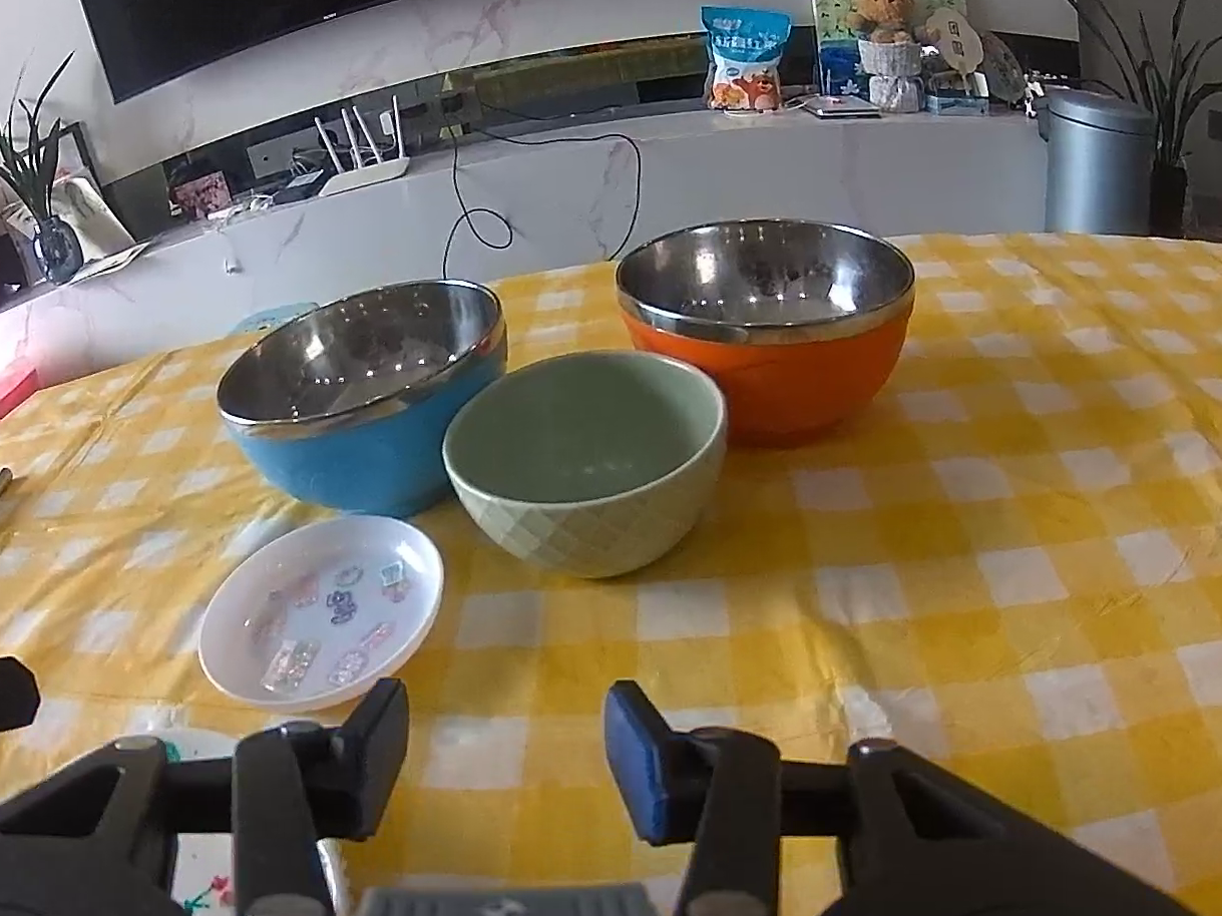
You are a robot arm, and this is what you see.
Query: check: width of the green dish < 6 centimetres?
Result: No
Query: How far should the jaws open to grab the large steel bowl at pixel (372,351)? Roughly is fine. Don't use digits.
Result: Eleven centimetres
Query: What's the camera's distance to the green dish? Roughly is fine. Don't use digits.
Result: Twenty-nine centimetres
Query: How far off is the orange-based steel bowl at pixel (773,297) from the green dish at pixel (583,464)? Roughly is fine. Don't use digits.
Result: Twelve centimetres
